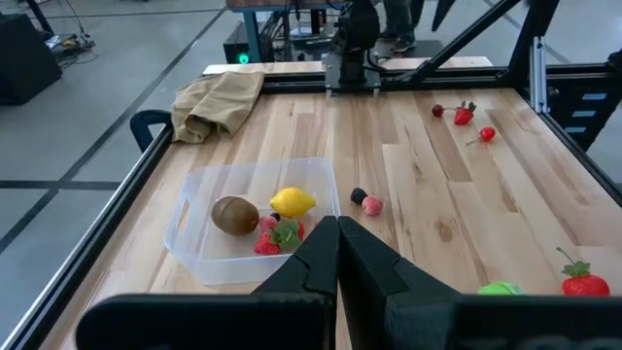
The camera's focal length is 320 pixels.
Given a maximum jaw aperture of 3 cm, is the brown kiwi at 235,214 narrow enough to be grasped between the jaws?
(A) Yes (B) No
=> B
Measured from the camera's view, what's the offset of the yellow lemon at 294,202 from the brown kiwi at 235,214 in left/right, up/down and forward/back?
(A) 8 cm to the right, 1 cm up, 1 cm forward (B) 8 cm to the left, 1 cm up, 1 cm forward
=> A
